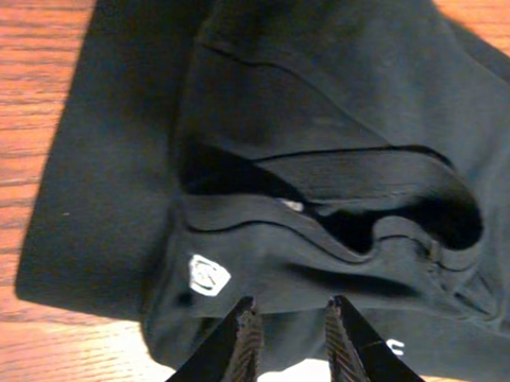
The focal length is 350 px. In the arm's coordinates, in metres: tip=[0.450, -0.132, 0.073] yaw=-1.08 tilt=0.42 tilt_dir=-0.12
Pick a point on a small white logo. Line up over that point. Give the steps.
Small white logo: pixel (209, 276)
Spot straight below the gripper: (260, 257)
Gap right in the image: about -0.021 m
Gap up in the image: about -0.006 m
Image right, in the arm's axes = (cos(yaw), sin(yaw)) = (cos(-1.08), sin(-1.08)) = (0.471, -0.882)
Image up, in the arm's axes = (-sin(yaw), cos(yaw)) = (0.882, 0.471)
Move = gap right * image right + gap up * image up = -0.021 * (0.471, -0.882) + (-0.006) * (0.882, 0.471) = (-0.015, 0.016) m
Goal = tip + move = (0.450, -0.132) + (-0.015, 0.016) = (0.435, -0.116) m
Distance to move = sqrt((-0.015)^2 + 0.016^2) = 0.022 m
Lined up already (within 0.02 m)? 0.022 >= 0.02, so no
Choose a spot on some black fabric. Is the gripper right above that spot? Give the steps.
Black fabric: pixel (346, 109)
Spot straight below the gripper: (260, 257)
Gap right in the image: about 0.045 m
Gap up in the image: about 0.065 m
Image right, in the arm's axes = (cos(yaw), sin(yaw)) = (cos(-1.08), sin(-1.08)) = (0.471, -0.882)
Image up, in the arm's axes = (-sin(yaw), cos(yaw)) = (0.882, 0.471)
Move = gap right * image right + gap up * image up = 0.045 * (0.471, -0.882) + 0.065 * (0.882, 0.471) = (0.079, -0.009) m
Goal = tip + move = (0.450, -0.132) + (0.079, -0.009) = (0.529, -0.141) m
Distance to move = sqrt(0.079^2 + (-0.009)^2) = 0.080 m
Lined up (within 0.02 m)? 0.080 >= 0.02, so no
